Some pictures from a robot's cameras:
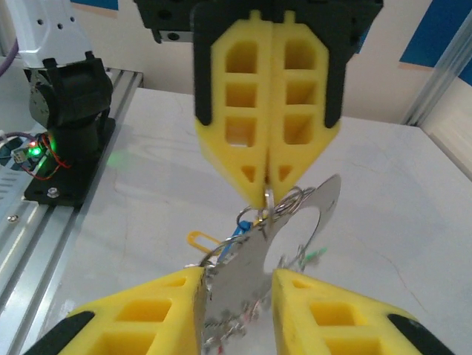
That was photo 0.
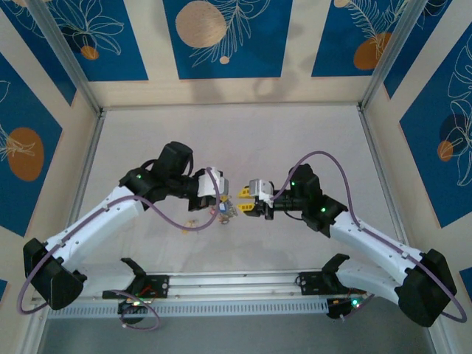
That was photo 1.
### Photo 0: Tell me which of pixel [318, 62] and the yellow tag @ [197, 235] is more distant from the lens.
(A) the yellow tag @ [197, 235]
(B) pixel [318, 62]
A

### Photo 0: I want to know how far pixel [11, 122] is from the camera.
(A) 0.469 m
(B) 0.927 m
A

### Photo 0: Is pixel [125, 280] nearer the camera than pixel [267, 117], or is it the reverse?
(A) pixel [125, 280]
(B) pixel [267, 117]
B

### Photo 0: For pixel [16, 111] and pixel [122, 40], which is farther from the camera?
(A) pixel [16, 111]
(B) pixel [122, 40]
B

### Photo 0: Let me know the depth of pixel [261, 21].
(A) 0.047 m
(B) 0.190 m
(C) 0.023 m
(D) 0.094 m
D

